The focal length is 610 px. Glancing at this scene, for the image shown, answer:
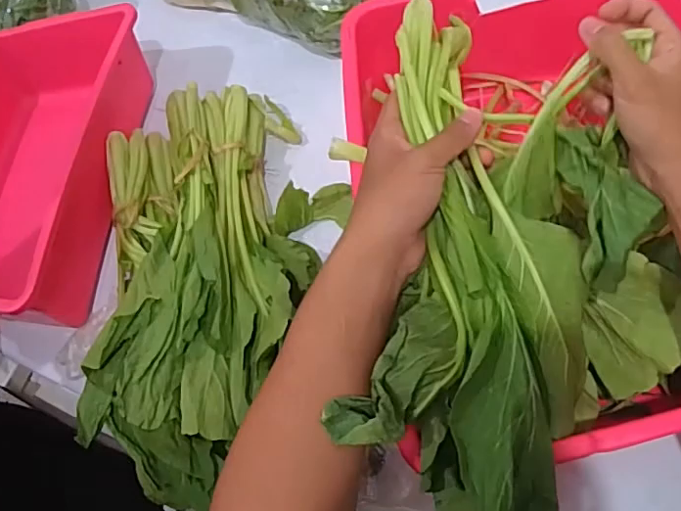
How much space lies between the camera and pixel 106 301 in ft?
2.194

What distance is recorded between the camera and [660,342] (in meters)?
0.420

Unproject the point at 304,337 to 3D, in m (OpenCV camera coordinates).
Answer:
(-0.023, 0.050, 0.369)

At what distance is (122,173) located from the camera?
2.114ft

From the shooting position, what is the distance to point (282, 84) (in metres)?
0.734

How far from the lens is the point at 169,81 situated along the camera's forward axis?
30.59 inches

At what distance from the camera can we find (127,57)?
66.9 cm

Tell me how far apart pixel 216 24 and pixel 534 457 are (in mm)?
719

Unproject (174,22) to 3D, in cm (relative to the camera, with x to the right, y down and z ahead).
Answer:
(-26.2, -33.6, 83.4)

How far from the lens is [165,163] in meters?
0.693

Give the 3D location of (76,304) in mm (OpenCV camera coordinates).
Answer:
(-303, 59, 639)

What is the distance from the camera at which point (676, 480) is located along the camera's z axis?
45.0 centimetres

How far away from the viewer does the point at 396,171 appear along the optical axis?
402 mm

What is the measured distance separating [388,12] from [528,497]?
44.0 centimetres
